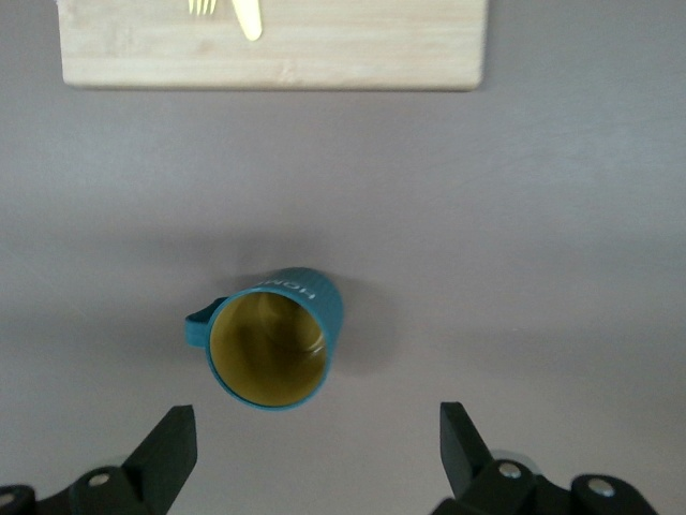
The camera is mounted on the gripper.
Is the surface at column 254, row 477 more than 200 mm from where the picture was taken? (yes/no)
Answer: yes
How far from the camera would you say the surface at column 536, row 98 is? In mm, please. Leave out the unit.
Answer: 309
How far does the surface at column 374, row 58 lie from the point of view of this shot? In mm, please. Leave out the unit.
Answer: 304
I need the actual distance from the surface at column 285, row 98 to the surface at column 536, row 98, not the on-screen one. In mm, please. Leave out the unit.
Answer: 192
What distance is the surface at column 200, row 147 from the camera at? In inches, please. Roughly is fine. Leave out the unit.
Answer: 13
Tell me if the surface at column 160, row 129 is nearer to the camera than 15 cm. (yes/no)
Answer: no
